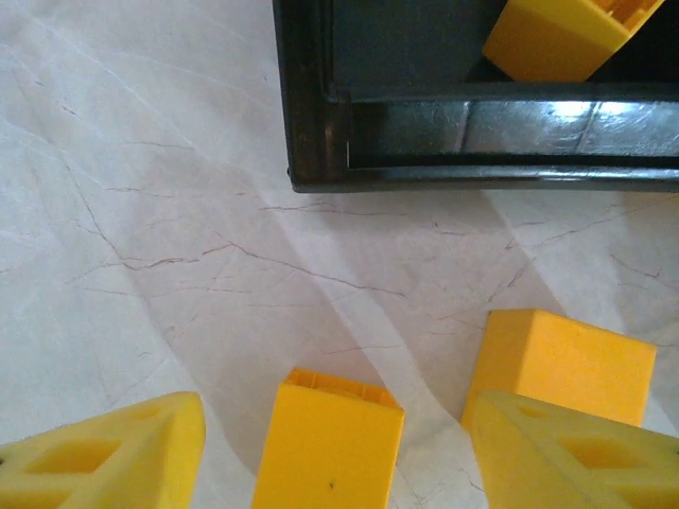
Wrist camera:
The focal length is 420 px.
Quick one: depth of the yellow brick seen at <328, 440>?
About 9.8 cm from the camera.
What's the distance to the black bin seen at <309, 107> from the camera position?
The depth is 9.4 cm.
Tell me how far it is between the marbled table seen at <159, 213> and the black bin seen at <309, 107>.
Best guess: 7.3 cm.
